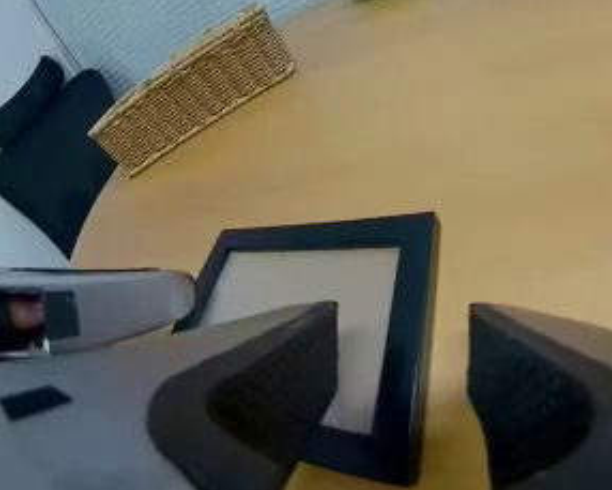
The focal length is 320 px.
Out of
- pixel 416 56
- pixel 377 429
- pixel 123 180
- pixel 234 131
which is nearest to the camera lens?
pixel 377 429

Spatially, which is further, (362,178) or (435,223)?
(362,178)

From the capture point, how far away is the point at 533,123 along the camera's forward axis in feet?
0.477

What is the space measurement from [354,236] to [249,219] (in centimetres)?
10.6

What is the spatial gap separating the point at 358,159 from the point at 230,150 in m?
0.178

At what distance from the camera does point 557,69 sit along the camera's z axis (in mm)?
151

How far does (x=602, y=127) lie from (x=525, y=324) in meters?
0.133

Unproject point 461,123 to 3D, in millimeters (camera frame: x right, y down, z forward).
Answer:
(98, -76, 180)

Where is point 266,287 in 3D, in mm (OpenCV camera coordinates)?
(-21, 23, 187)

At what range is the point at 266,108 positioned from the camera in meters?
0.366

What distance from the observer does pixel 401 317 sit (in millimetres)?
132

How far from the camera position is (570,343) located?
0.060 m

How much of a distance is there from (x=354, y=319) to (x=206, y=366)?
8.2cm

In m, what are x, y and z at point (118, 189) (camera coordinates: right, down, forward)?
(-0.288, -0.069, 0.493)

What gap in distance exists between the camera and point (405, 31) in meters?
0.308

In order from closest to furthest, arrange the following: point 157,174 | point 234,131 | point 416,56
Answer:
1. point 416,56
2. point 234,131
3. point 157,174

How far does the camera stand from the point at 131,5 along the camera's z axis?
0.765m

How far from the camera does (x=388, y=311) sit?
0.138 meters

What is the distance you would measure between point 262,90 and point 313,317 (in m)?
0.378

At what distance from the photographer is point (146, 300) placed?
0.166m

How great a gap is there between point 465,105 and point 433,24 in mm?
182

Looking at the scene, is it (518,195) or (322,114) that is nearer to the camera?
(518,195)

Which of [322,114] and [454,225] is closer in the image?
[454,225]
